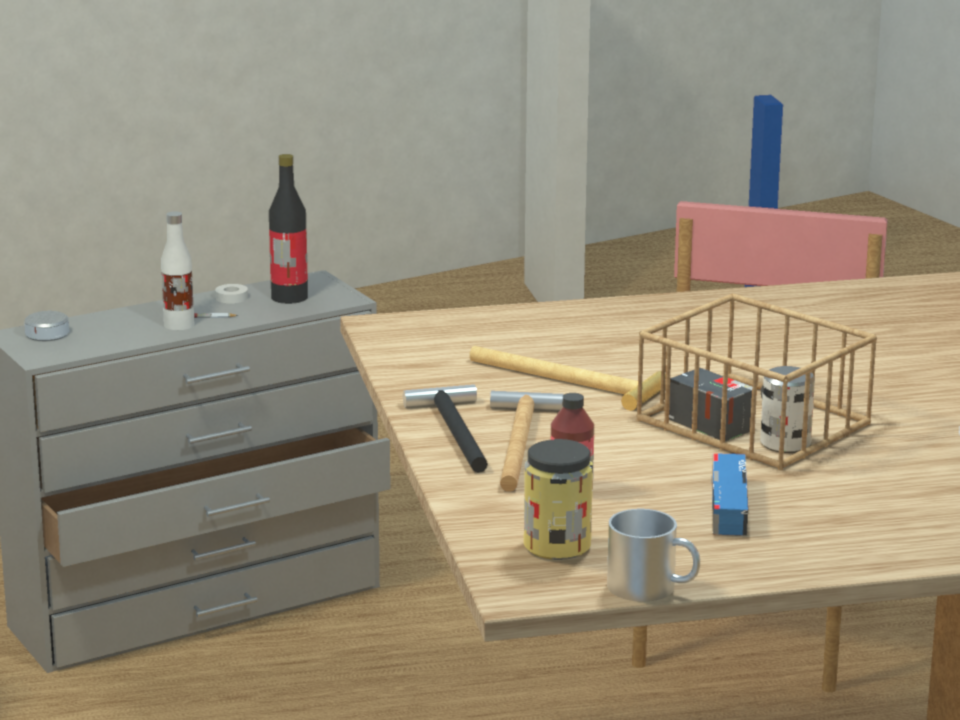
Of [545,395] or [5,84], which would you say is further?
[5,84]

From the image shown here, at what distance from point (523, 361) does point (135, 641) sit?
141.2 centimetres

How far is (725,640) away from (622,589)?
73.68 inches

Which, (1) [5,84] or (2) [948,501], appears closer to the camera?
(2) [948,501]

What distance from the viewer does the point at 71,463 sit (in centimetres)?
451.2

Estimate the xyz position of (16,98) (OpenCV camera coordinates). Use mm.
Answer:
(-1196, -675, 6041)

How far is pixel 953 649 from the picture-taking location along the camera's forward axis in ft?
14.231

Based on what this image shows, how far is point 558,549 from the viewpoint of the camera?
3061 mm

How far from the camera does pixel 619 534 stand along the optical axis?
294.5cm

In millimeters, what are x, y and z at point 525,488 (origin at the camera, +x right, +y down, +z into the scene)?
(60, 168, 3067)

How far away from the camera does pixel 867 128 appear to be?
7.568 m

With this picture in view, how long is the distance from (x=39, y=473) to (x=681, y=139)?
3.182 metres

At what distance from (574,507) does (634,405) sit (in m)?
0.521

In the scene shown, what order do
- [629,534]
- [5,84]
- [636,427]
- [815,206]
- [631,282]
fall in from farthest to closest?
[815,206], [631,282], [5,84], [636,427], [629,534]

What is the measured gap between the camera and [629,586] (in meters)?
2.961

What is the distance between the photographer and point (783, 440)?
332.7cm

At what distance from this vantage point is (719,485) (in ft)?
10.498
